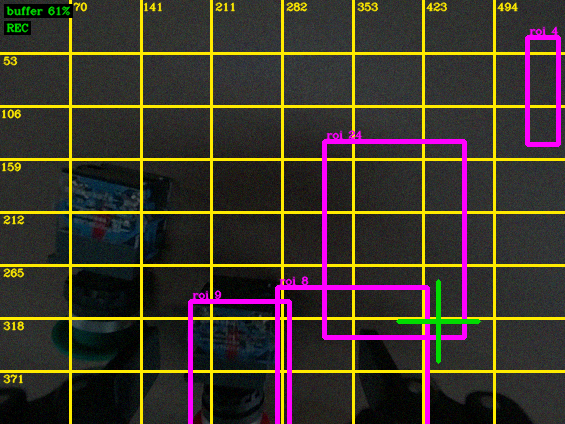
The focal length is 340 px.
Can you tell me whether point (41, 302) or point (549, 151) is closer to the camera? point (549, 151)
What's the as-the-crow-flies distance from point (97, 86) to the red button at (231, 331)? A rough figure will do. 116 mm
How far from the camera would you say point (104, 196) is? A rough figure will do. 124 mm
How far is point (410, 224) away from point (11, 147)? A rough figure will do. 181 mm
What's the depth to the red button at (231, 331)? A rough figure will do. 139 mm
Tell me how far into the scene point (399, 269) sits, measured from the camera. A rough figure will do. 158 mm
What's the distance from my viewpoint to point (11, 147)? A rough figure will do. 150 mm
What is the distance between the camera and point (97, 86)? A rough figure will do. 141 mm
